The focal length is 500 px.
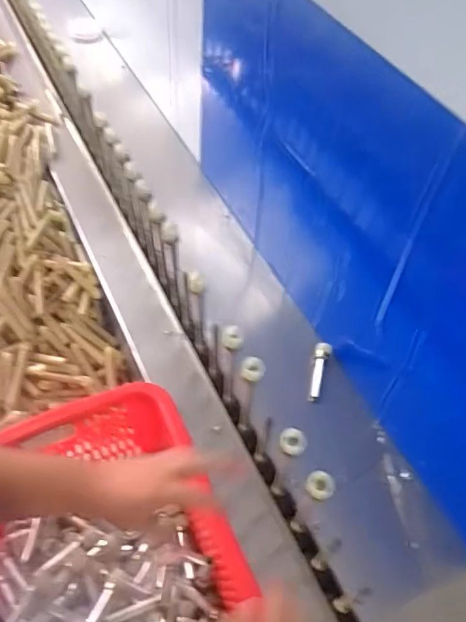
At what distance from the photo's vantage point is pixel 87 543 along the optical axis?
70.0 cm

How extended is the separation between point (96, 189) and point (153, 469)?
759 millimetres

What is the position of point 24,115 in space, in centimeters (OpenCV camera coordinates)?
(-44.0, -41.2, 107.1)

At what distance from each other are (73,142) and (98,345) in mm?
465

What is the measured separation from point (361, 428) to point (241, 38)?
85.1 centimetres

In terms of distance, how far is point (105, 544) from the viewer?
0.707 meters

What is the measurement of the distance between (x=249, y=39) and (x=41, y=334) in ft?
2.498

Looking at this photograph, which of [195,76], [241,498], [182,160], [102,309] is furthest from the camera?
[195,76]

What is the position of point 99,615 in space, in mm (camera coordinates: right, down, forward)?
(-170, 387, 639)

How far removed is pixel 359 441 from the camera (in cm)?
76.2

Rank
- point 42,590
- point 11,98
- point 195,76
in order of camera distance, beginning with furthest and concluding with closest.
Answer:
point 195,76, point 11,98, point 42,590

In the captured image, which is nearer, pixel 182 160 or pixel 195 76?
pixel 182 160

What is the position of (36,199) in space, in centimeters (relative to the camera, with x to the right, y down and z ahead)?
(-36.8, -20.8, 94.7)

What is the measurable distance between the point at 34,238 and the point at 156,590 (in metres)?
0.623

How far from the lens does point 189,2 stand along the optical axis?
4.118 feet

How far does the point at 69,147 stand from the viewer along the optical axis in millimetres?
1079

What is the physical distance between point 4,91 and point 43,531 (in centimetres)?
89.2

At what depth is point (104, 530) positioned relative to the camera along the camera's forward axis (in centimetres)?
73.5

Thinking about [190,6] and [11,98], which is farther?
[190,6]

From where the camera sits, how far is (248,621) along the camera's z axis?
1.405 feet

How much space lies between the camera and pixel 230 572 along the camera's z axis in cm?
62.6

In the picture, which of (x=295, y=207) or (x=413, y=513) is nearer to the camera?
(x=413, y=513)

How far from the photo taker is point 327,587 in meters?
0.626
